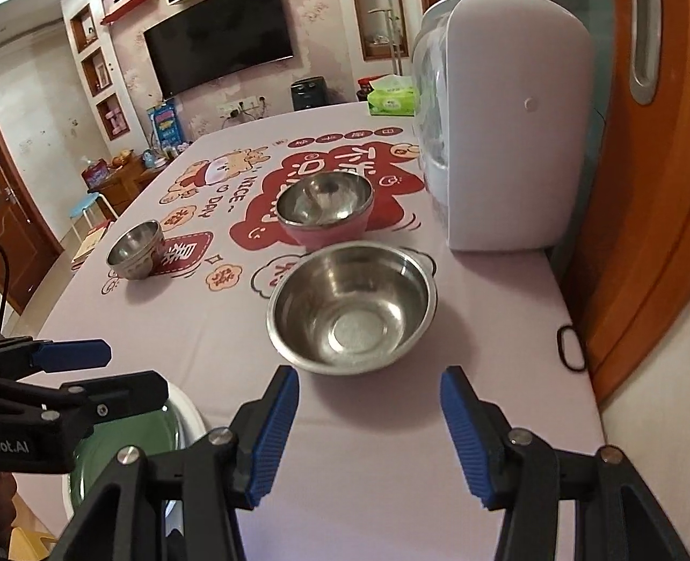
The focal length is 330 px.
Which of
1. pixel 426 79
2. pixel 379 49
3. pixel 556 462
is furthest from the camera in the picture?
pixel 379 49

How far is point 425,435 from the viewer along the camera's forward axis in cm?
23.4

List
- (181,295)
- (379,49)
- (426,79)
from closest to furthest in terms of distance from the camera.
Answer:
(426,79) → (181,295) → (379,49)

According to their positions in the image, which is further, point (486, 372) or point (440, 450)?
point (486, 372)

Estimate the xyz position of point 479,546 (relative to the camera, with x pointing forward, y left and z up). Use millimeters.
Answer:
(161, -91, -189)

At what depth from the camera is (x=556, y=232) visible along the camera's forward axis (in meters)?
0.303

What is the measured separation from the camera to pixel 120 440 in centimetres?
25.2

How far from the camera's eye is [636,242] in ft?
0.561

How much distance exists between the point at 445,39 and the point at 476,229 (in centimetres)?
19.2

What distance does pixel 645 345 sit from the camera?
0.155 m

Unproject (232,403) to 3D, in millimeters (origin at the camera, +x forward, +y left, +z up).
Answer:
(287, 109, -117)

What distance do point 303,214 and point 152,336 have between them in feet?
0.834

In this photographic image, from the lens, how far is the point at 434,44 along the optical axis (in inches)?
9.41

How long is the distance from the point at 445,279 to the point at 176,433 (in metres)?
0.308

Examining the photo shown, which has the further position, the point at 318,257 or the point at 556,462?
the point at 318,257

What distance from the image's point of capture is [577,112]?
0.680 feet

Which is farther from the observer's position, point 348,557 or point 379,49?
point 379,49

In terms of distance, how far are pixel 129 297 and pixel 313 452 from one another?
391 mm

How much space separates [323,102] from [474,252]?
1835 millimetres

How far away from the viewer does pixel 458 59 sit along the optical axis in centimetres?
20.1

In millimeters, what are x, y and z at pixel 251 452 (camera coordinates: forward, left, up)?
(73, 25, -43)

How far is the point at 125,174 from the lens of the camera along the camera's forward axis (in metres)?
2.050

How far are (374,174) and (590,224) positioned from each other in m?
0.365
